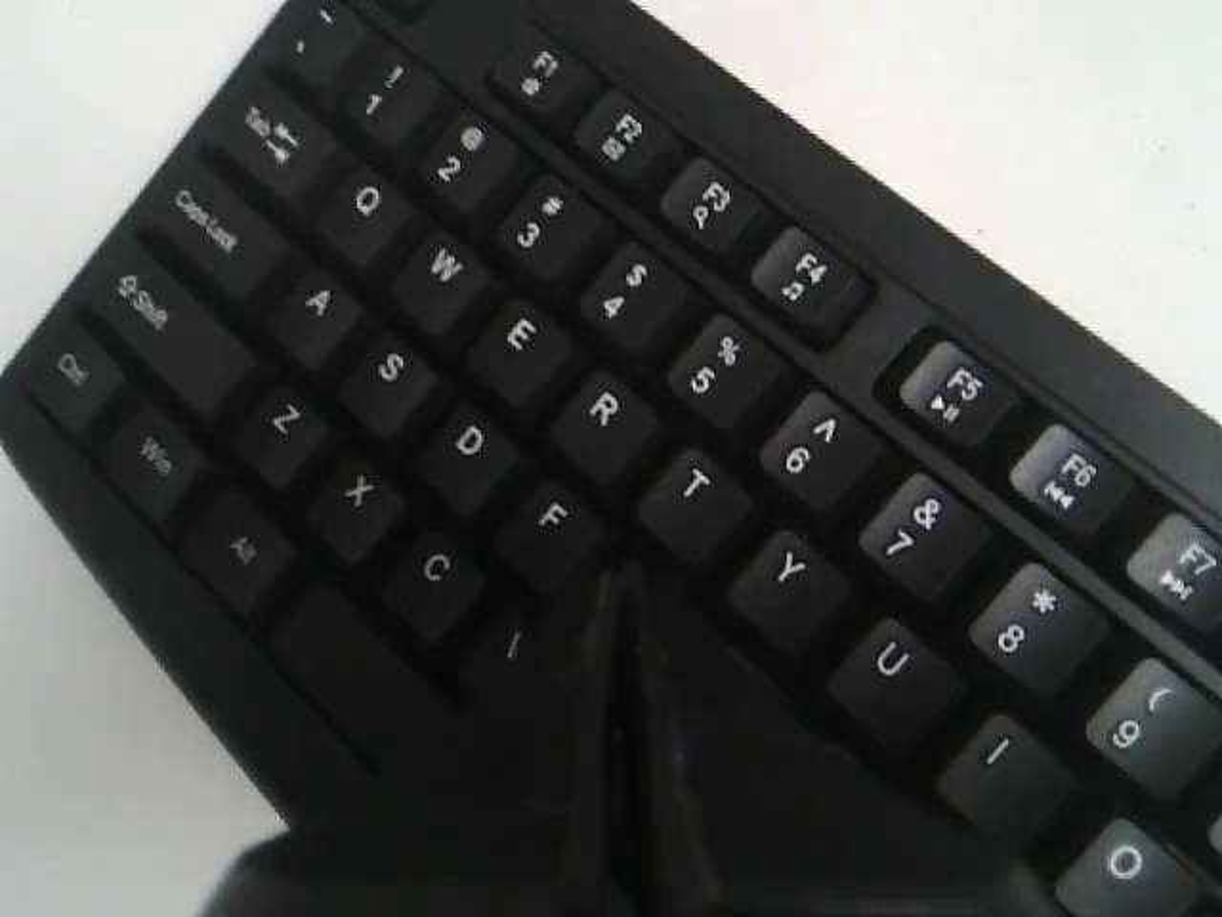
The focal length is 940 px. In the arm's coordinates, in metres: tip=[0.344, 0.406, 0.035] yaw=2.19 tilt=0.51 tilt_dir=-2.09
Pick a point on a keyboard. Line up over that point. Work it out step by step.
Keyboard: at (472, 314)
Going straight down, the gripper lands at: (655, 655)
Error right in the image ≈ -0.033 m
Error up in the image ≈ 0.054 m
Image right, in the arm's axes = (cos(yaw), sin(yaw)) = (cos(2.19), sin(2.19)) = (-0.580, 0.814)
Image up, in the arm's axes = (-sin(yaw), cos(yaw)) = (-0.814, -0.580)
Move = error right × image right + error up × image up = -0.033 × (-0.580, 0.814) + 0.054 × (-0.814, -0.580) = (-0.025, -0.058) m
Target = tip + move = (0.344, 0.406) + (-0.025, -0.058) = (0.319, 0.348) m
Distance to move = √((-0.025)² + (-0.058)²) = 0.063 m
Lined up already (within 0.02 m)? 0.063 ≥ 0.02, so no
